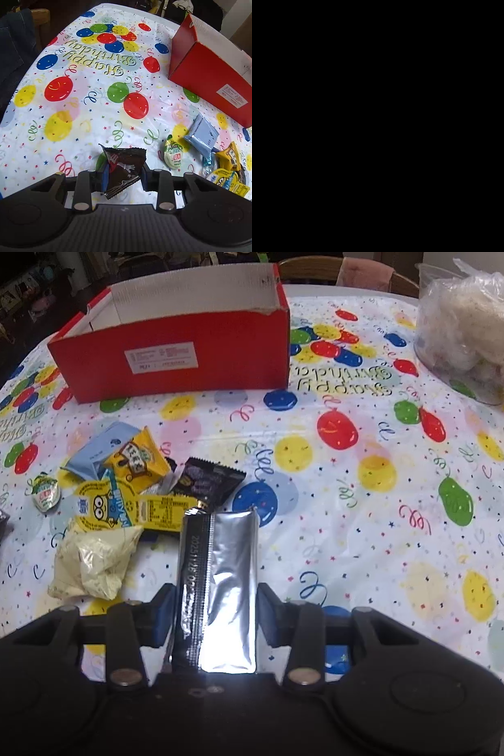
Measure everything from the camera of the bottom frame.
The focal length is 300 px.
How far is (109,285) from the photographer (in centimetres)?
286.7

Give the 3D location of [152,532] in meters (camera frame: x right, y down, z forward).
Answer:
(-0.084, 0.024, 0.245)

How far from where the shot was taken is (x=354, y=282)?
2.215 feet

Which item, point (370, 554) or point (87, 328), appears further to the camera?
point (87, 328)

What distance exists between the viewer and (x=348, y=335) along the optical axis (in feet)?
1.358

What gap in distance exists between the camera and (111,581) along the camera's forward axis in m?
0.199

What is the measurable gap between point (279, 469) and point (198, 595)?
0.577 feet

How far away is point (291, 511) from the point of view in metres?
0.253

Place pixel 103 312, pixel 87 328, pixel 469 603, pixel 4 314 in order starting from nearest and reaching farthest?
pixel 469 603
pixel 87 328
pixel 103 312
pixel 4 314

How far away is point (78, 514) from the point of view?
9.16 inches

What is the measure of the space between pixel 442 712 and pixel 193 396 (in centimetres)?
36.0

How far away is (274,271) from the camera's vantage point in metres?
0.344

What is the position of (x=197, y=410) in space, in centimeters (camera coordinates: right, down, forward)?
(-5.9, -10.5, 32.4)

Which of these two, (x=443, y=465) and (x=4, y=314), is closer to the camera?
(x=443, y=465)

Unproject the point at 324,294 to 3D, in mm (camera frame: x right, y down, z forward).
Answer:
(167, -445, 520)

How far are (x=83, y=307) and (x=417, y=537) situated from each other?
12.458 ft

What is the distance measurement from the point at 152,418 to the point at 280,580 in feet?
0.738

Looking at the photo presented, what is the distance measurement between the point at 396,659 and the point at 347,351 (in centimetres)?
42.9

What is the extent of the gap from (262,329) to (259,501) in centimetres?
17.2

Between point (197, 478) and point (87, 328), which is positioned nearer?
point (197, 478)

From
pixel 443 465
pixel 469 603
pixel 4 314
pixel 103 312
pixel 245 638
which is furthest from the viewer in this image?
pixel 4 314

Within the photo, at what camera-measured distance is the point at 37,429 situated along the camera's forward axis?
338mm

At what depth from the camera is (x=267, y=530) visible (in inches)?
9.66
